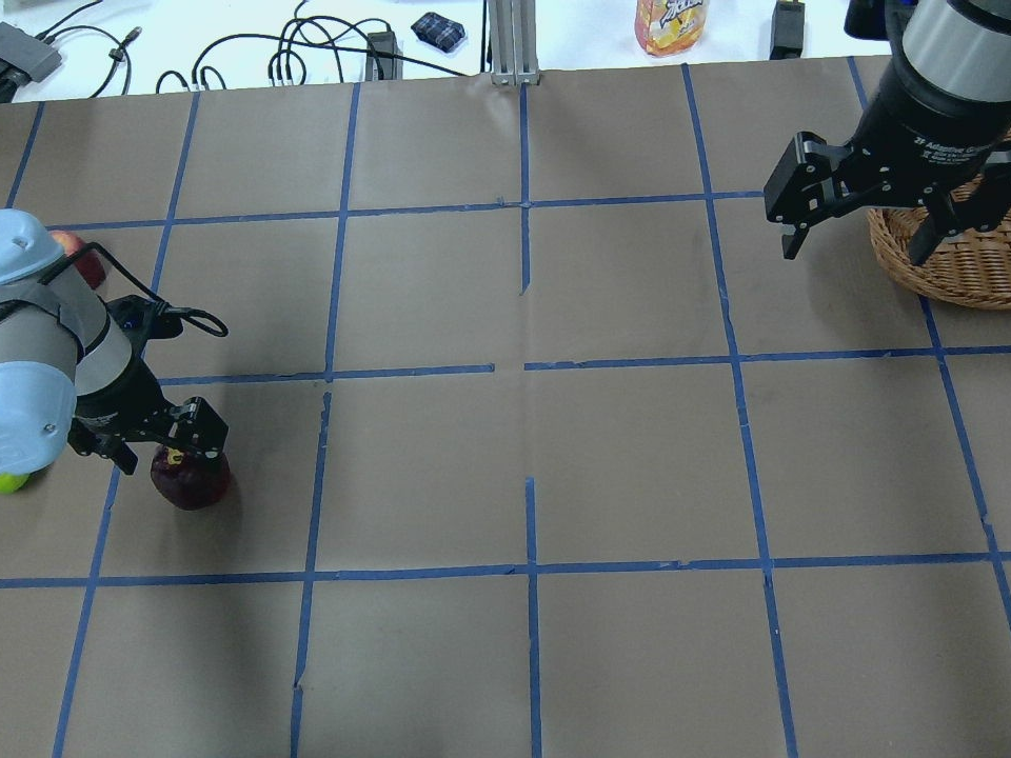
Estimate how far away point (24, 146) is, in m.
1.085
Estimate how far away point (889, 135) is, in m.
0.418
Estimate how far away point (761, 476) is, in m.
0.812
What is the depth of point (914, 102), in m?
0.396
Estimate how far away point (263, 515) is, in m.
0.829
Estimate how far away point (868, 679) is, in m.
0.725
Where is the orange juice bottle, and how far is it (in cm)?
(662, 27), 114.3 cm
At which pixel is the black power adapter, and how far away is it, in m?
(788, 19), 1.161 m
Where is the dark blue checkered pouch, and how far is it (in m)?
(441, 33), 1.206 m
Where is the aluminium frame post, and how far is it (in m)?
(514, 59), 1.027 m
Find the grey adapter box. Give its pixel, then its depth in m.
(36, 57), 1.228 m
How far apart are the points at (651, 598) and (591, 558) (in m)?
0.073
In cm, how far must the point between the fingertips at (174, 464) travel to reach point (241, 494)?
8.5
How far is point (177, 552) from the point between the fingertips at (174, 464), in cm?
10.3
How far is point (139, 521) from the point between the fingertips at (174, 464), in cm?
10.3
